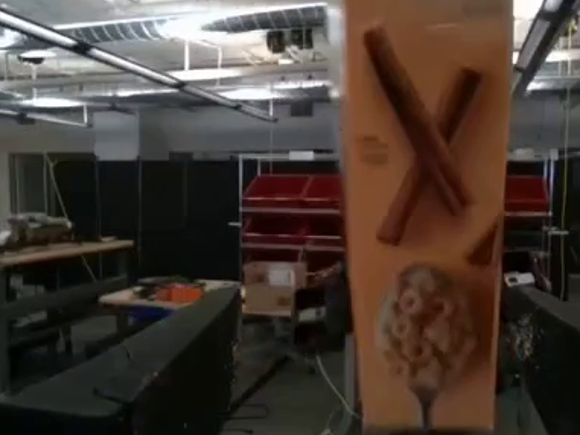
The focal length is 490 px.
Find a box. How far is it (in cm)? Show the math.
Position in the image: (273, 277)
Edge pixels: (275, 262), (275, 314)
Span in the image = 314 - 262 = 52 px
Real span: about 31.3 cm
Depth = focal length * real span / span in the image = 490 * 31.3 / 52 = 294.9 cm
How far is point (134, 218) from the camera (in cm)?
468.6
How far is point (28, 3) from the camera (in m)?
3.966
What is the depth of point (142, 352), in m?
0.073
